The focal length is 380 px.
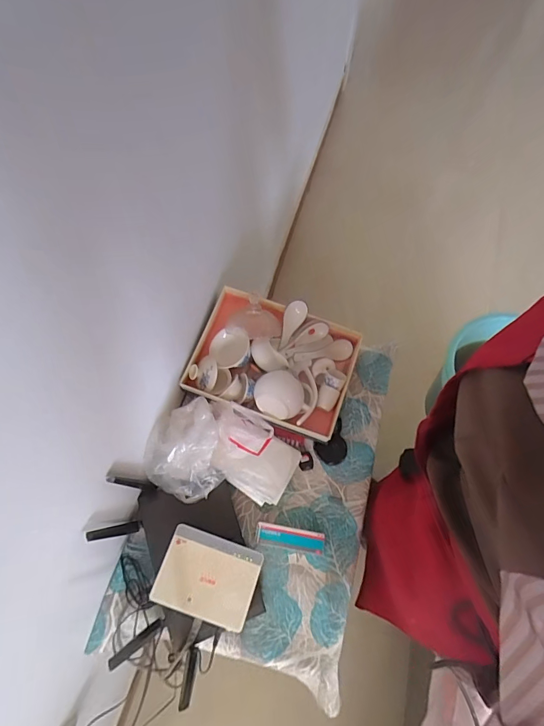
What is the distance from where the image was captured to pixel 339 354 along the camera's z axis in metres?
0.734

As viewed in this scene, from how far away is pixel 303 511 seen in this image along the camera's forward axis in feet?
2.167

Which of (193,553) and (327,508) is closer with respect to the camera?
(193,553)

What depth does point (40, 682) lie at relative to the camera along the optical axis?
133.6 centimetres

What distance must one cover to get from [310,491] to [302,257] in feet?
4.594

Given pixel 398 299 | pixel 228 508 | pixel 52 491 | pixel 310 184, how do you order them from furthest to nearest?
pixel 398 299 > pixel 310 184 > pixel 52 491 > pixel 228 508

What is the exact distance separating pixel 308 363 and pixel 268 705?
957mm

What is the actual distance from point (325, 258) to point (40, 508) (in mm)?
1606

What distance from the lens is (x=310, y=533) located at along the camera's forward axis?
626 mm

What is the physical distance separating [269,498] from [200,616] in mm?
188

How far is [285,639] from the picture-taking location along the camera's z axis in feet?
1.942

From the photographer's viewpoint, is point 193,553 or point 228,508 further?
point 228,508

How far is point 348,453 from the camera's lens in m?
0.694

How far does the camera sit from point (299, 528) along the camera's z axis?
650 mm

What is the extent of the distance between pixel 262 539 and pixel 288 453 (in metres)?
0.144

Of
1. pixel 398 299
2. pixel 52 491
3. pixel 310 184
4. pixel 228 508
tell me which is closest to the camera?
pixel 228 508

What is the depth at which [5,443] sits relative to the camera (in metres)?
1.069

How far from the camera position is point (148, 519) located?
24.50 inches

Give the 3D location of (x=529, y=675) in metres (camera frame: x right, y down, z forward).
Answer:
(0.100, 0.121, 0.148)

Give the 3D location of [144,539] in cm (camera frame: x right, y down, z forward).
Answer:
(-21.4, 29.5, 64.0)

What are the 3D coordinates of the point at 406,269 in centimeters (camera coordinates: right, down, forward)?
(82.2, -57.2, 233.8)

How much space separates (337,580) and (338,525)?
0.270 ft
